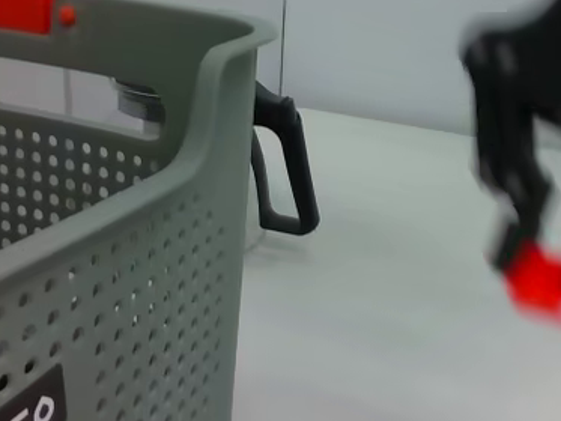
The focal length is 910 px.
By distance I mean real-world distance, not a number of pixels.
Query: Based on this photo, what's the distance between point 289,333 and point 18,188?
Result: Close to 166 millimeters.
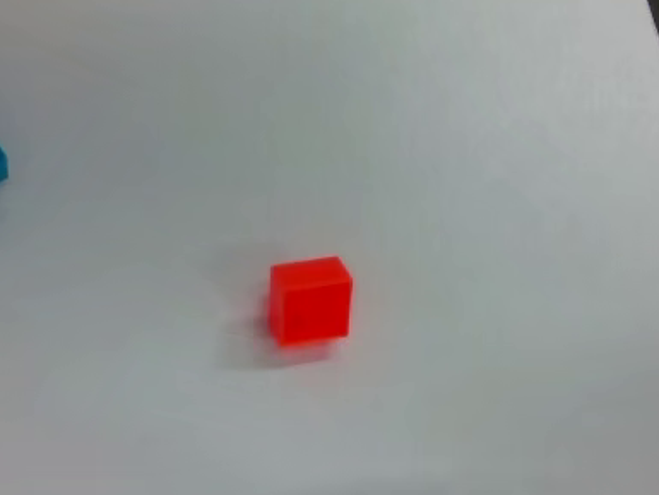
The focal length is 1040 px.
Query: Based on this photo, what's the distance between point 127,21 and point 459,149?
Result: Close to 85 millimeters.
